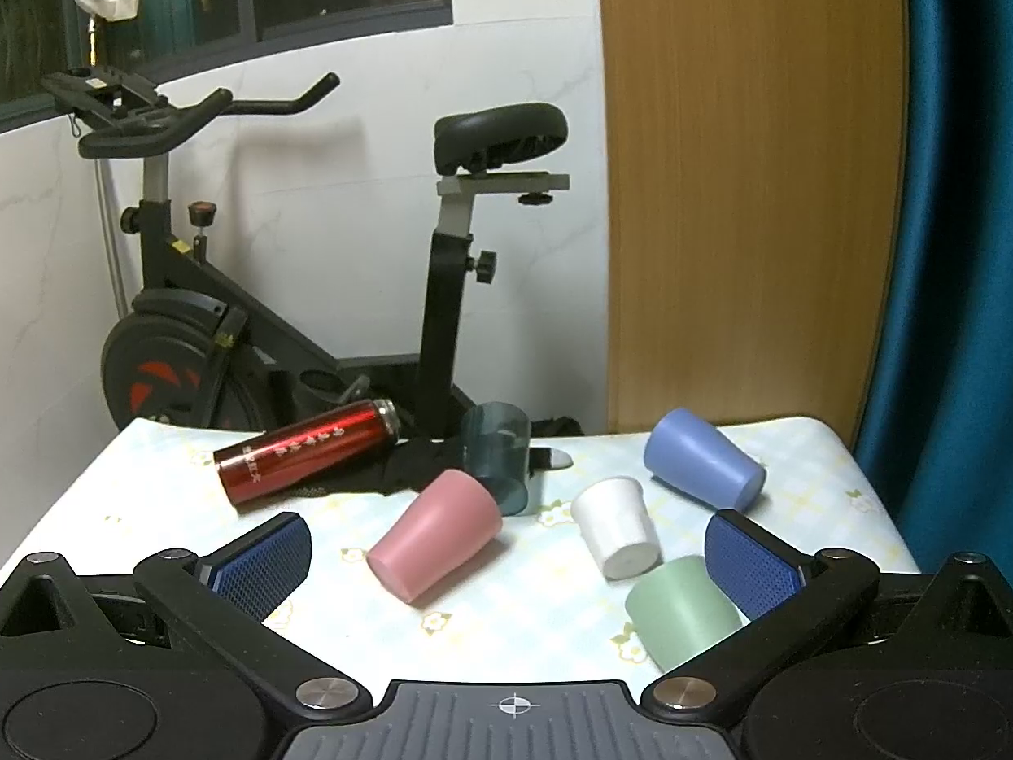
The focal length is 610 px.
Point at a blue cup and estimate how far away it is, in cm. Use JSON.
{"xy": [705, 457], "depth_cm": 46.2}
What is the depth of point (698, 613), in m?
0.323
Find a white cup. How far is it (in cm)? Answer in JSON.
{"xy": [615, 526], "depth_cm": 39.0}
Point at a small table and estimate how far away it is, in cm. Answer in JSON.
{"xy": [154, 496], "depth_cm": 45.0}
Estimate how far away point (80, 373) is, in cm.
108.0
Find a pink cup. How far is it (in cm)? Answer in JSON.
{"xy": [434, 543], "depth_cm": 39.2}
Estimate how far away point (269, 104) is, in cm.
92.1
